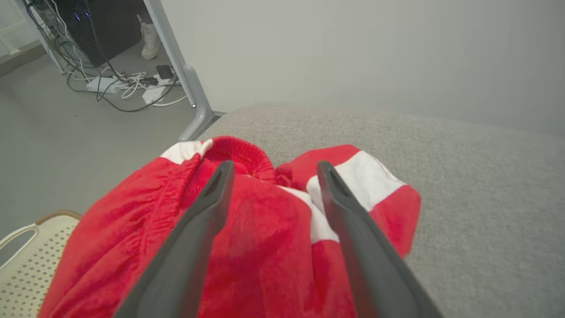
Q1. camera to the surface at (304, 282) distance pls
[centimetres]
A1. roughly 10.5cm

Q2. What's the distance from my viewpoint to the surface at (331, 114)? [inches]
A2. roughly 10.2in

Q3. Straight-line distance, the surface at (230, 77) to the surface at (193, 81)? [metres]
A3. roughly 0.151m

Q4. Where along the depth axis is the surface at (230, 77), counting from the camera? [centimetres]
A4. roughly 63.3cm

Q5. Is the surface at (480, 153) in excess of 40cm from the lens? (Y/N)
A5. N

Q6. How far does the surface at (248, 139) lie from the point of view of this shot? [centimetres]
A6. roughly 24.1cm

